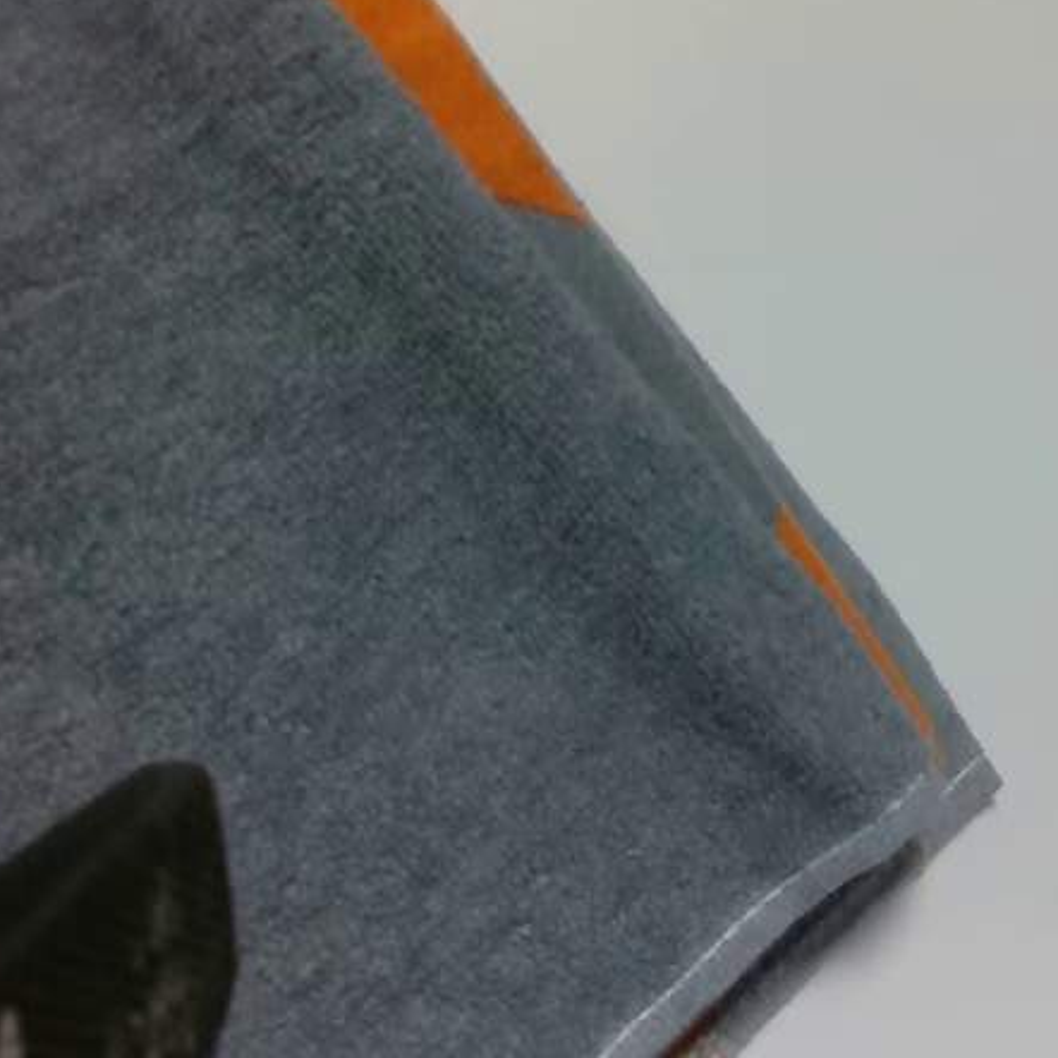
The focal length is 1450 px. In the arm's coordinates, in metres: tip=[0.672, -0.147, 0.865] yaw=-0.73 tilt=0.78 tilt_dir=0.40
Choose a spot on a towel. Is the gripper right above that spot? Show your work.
Towel: at (369, 508)
Going straight down, the gripper lands at: (458, 880)
Gap right in the picture: about -0.016 m
Gap up in the picture: about 0.052 m
Picture right, in the arm's axes = (cos(yaw), sin(yaw)) = (cos(-0.73), sin(-0.73)) = (0.745, -0.667)
Picture up, in the arm's axes = (-sin(yaw), cos(yaw)) = (0.667, 0.745)
Move = gap right * picture right + gap up * picture up = -0.016 * (0.745, -0.667) + 0.052 * (0.667, 0.745) = (0.023, 0.049) m
Goal = tip + move = (0.672, -0.147) + (0.023, 0.049) = (0.695, -0.098) m
Distance to move = sqrt(0.023^2 + 0.049^2) = 0.054 m
Lined up (within 0.02 m)? 0.054 >= 0.02, so no
